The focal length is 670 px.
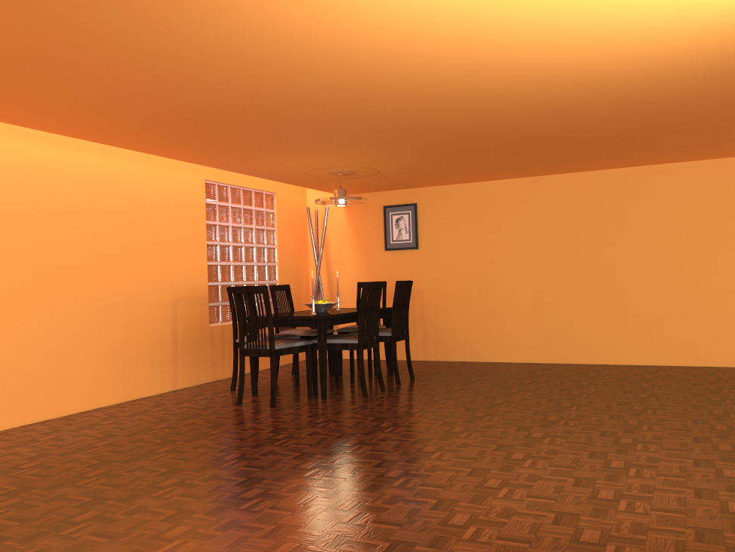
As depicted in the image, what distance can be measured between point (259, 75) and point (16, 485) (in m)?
2.02

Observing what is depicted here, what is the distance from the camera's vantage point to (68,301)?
4.41m

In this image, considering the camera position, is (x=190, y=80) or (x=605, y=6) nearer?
(x=605, y=6)

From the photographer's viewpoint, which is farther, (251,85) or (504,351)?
(504,351)

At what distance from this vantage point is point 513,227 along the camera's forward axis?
621 cm

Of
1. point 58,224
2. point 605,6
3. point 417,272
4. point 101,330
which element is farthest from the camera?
point 417,272

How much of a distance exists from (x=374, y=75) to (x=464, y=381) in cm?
291

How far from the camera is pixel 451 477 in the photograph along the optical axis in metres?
2.71

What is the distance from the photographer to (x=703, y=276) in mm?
5520

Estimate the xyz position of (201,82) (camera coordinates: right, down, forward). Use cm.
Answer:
(-74, -86, 298)

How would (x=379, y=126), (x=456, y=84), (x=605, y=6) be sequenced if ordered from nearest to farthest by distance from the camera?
(x=605, y=6)
(x=456, y=84)
(x=379, y=126)

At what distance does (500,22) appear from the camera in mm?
2386

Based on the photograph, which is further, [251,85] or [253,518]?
[251,85]

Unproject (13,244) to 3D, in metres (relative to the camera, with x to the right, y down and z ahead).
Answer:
(-2.14, -0.19, 4.07)

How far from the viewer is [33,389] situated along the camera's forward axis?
416cm

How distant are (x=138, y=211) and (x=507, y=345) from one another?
3.46 metres

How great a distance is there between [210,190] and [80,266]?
155cm

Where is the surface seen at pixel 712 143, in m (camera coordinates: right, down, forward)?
(2.50, -0.96, 4.80)

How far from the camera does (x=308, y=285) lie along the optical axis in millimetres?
7163

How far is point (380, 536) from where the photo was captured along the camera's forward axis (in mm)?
2106

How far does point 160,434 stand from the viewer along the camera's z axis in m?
3.69

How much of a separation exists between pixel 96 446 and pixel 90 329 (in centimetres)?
130

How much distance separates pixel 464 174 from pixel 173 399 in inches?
120
